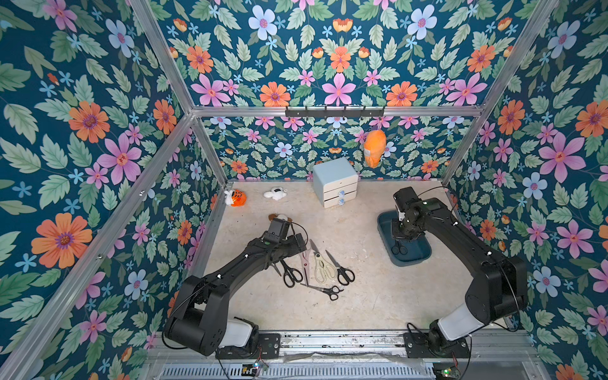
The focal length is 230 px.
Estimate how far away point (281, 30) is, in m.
0.745
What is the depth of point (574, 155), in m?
0.627
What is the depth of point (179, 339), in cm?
43.0
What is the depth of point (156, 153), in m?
0.776
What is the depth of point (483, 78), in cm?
87.2
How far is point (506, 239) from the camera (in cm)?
86.8
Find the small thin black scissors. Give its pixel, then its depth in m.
(333, 292), 0.861 m
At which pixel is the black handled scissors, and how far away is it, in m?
(345, 276), 0.902 m
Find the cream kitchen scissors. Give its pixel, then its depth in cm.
(323, 268), 91.6 cm
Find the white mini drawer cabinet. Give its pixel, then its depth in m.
(335, 181), 1.010 m
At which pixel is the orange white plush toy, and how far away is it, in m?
(235, 198), 1.085 m
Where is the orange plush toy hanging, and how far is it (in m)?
(375, 144), 0.983 m
